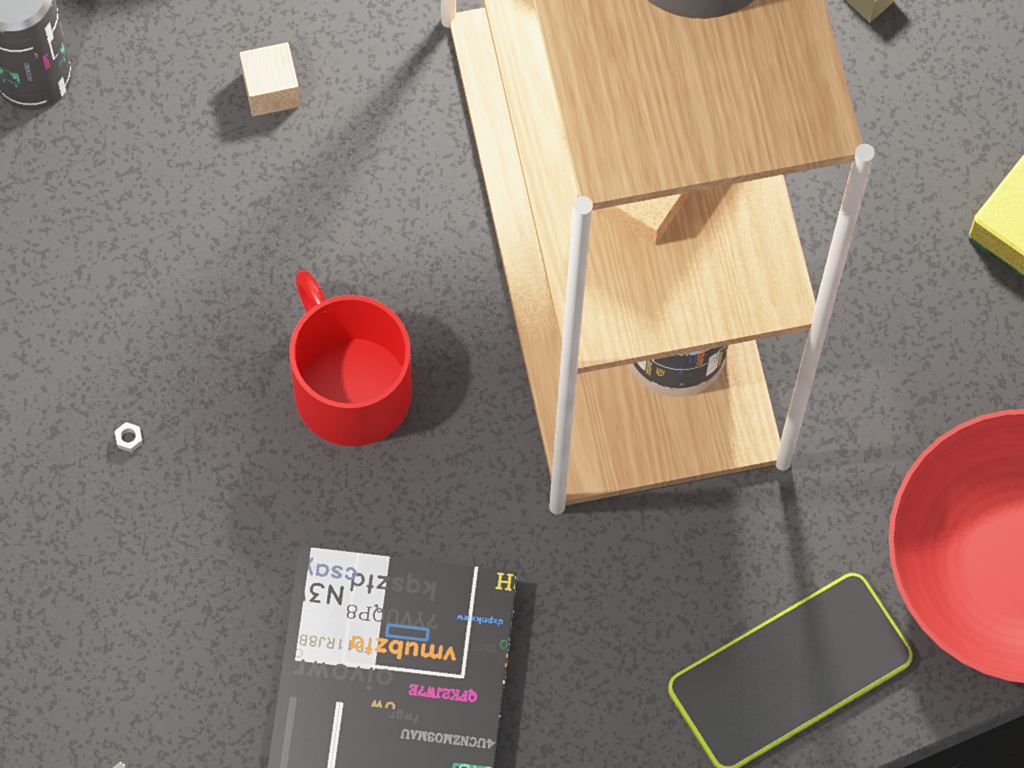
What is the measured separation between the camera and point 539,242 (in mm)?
2207

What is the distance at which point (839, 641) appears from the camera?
2.39 m

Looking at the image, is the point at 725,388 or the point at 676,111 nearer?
the point at 676,111

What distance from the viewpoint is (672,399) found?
244.1 centimetres

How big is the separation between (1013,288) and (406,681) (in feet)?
1.64

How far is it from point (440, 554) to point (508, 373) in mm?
135

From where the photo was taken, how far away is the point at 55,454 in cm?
243.2

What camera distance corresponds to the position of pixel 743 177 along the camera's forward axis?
1949 mm

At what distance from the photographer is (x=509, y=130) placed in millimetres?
2506

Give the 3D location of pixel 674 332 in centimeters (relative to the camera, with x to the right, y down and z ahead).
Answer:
(9.7, -3.1, 218.6)

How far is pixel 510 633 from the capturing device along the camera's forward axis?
2.37m

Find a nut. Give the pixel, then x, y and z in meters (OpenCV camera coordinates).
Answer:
(128, 429), at (-0.255, 0.030, 2.433)

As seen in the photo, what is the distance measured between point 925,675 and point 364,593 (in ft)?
1.21

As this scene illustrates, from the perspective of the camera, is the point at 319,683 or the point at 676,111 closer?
the point at 676,111

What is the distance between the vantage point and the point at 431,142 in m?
2.51

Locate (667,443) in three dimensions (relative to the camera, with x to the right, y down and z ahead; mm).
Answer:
(103, 40, 2430)

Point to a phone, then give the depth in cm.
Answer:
[790,672], 238.0 cm

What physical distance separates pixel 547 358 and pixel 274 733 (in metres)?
0.32
